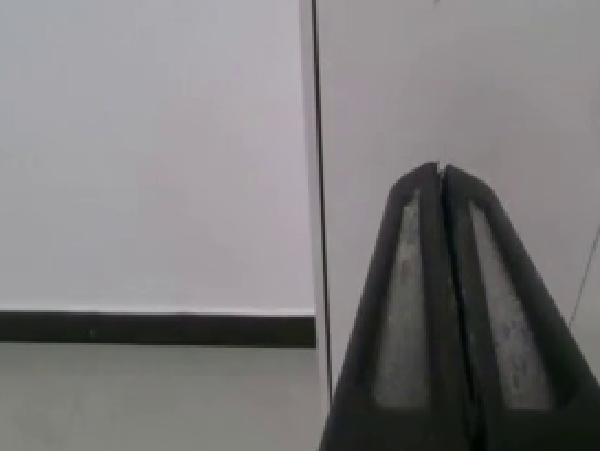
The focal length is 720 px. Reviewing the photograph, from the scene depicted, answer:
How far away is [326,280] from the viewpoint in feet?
2.092

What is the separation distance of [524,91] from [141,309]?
2.505 feet

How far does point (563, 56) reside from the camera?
494 millimetres

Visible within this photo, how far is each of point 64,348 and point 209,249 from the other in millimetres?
323

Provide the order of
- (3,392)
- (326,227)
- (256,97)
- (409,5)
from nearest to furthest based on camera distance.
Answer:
(409,5) → (326,227) → (256,97) → (3,392)

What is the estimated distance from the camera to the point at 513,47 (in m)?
0.492

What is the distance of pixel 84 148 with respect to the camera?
93.2 centimetres

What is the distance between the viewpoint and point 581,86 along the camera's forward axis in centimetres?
51.0

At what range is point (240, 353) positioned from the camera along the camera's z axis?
114.5 cm

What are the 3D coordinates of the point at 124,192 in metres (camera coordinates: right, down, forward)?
(-0.228, -0.044, 0.974)

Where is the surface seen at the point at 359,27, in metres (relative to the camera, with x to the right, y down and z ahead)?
(0.041, -0.134, 0.486)

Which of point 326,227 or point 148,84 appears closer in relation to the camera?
point 326,227

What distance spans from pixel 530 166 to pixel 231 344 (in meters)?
0.695

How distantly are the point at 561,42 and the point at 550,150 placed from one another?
9.4cm

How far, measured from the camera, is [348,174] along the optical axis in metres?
0.571

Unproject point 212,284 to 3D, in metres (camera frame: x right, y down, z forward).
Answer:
(-0.127, 0.087, 1.080)

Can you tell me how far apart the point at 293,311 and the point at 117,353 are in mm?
288

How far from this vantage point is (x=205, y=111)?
0.877m

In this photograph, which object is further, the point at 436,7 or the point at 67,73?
the point at 67,73

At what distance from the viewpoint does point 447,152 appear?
554 millimetres

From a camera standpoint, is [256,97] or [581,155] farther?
[256,97]

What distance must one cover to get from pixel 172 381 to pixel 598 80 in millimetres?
811

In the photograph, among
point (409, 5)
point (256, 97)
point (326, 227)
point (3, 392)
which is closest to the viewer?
point (409, 5)
